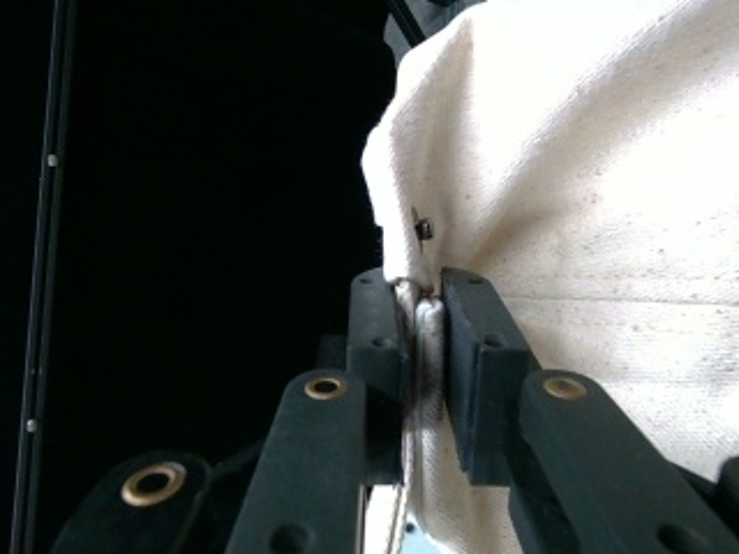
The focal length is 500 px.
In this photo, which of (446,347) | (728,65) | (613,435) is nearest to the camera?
(613,435)

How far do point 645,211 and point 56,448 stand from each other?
1.228 meters

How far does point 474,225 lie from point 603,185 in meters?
0.042

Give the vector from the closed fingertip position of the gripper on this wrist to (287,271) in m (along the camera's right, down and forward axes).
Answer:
(-0.214, -0.021, 1.146)

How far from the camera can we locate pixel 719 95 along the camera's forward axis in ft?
0.442

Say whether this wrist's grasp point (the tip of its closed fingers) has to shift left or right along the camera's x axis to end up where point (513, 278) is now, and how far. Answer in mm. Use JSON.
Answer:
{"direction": "right", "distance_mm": 38}

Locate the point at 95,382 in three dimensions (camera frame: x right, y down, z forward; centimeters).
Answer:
(-58.7, 22.6, 107.7)

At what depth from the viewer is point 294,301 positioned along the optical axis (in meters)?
1.274

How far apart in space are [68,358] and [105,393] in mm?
107

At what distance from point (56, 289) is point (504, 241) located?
43.32 inches

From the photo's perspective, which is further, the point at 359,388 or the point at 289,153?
the point at 289,153

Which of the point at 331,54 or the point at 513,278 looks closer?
the point at 513,278

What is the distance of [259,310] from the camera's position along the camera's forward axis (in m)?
1.234

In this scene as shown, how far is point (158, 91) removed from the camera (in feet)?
3.567

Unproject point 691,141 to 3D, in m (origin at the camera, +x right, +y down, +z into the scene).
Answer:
(0.091, -0.038, 0.140)

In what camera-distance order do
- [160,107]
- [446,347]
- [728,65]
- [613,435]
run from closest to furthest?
[613,435], [446,347], [728,65], [160,107]

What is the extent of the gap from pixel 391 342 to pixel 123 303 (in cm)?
114.1

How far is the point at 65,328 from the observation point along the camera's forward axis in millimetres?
1039

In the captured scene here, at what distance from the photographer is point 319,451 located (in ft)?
0.199

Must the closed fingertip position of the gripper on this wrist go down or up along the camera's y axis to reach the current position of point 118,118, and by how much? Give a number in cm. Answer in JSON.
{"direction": "up", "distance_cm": 33.9}

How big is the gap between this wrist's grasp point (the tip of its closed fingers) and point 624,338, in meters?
0.079

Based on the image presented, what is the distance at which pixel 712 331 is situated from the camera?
0.442ft

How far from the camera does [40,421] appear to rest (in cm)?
103.0

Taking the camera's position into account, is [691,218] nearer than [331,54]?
Yes

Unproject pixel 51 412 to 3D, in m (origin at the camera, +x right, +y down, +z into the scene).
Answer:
(-0.659, 0.281, 1.041)

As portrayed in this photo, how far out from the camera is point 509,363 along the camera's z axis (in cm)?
7.8
